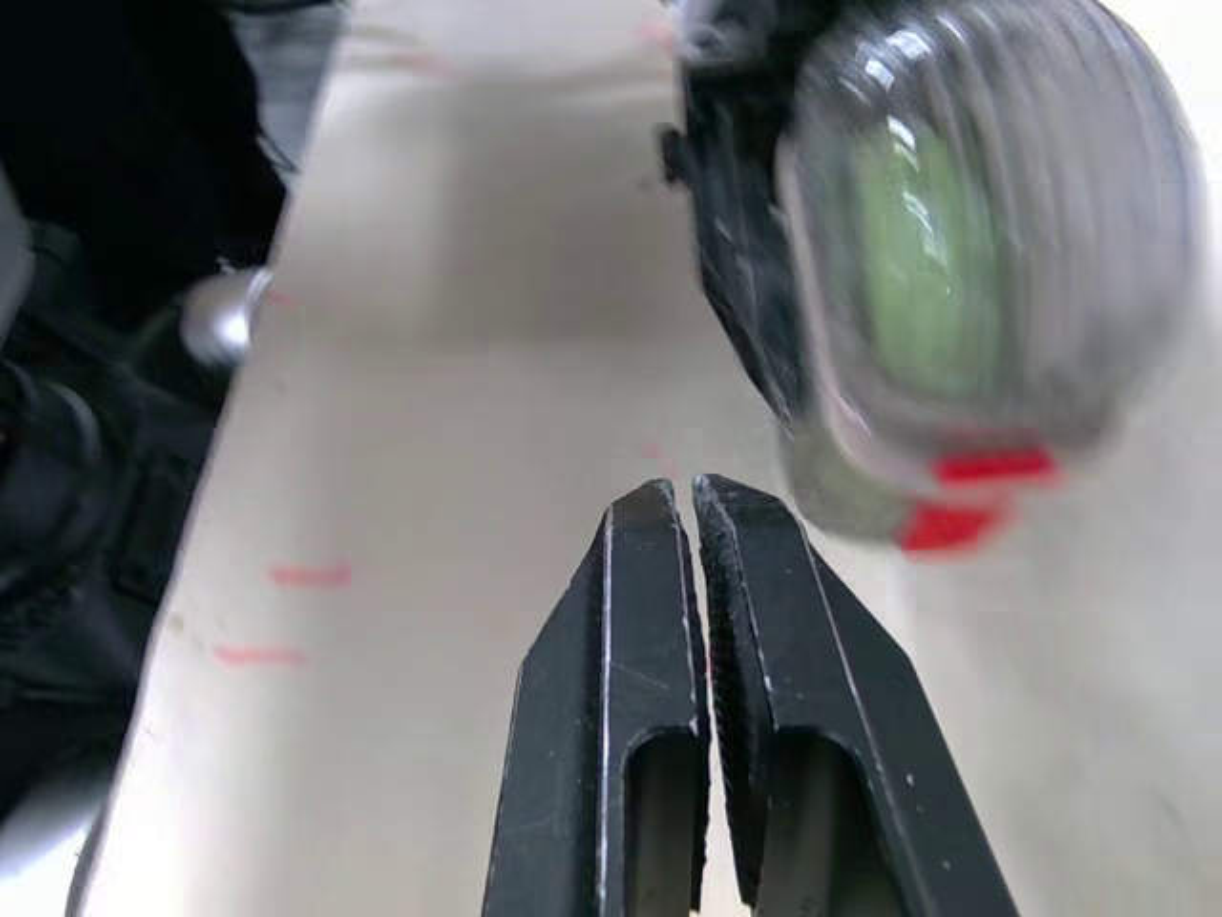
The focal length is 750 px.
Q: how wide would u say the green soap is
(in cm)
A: 1.6 cm.
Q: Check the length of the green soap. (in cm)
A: 3.5 cm.
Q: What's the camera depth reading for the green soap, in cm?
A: 9.2 cm.
